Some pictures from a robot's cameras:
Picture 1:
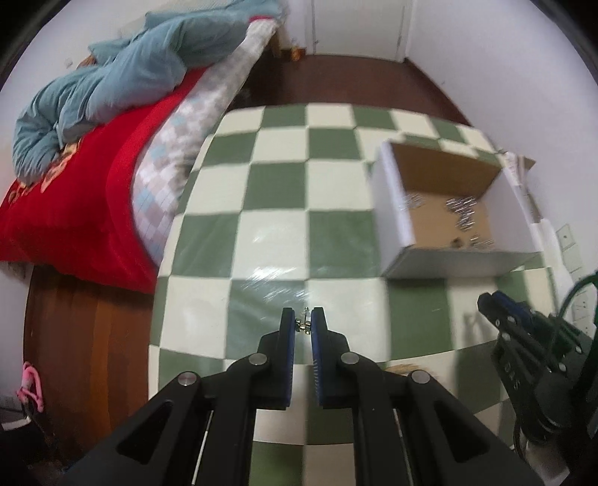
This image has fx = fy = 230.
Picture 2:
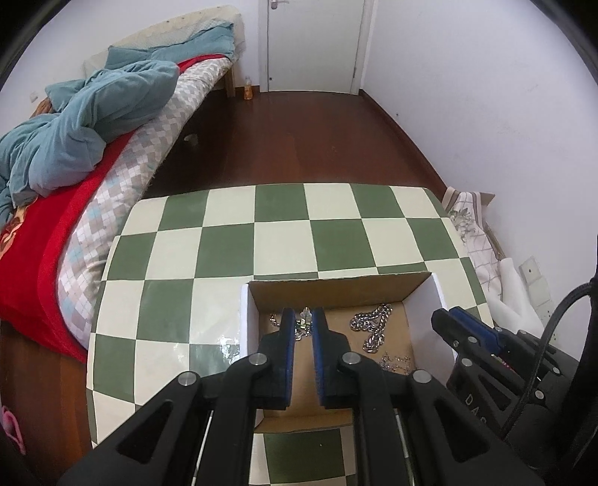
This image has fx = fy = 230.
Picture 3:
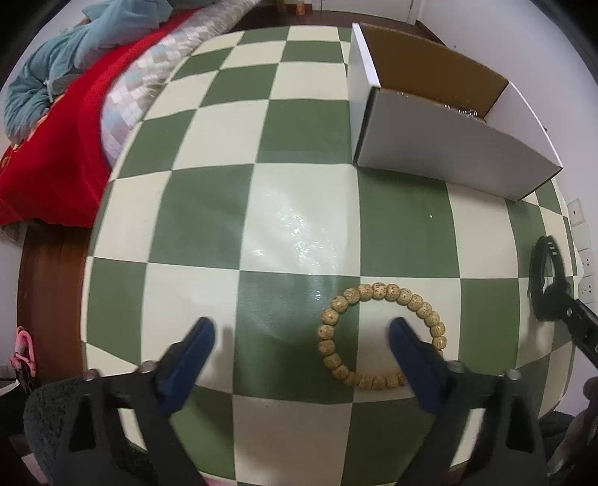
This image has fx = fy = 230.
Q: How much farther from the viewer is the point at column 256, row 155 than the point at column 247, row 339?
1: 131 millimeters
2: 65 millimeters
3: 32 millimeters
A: 3
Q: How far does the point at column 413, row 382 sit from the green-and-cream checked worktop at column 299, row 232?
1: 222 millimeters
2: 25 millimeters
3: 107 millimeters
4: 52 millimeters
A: 3
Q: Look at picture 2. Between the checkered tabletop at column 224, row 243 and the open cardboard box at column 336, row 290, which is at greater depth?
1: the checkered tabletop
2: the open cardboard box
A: 1
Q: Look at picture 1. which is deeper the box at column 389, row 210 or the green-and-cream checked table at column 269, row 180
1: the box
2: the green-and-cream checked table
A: 2
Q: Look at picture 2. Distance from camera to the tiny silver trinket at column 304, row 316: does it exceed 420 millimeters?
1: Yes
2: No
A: 2
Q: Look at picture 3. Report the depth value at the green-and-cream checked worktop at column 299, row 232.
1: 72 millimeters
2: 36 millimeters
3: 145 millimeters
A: 3
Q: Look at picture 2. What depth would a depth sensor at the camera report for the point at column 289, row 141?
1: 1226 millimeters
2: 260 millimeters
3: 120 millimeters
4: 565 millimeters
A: 1
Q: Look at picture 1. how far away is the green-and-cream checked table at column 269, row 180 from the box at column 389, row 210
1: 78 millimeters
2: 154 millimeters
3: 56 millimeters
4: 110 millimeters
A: 2
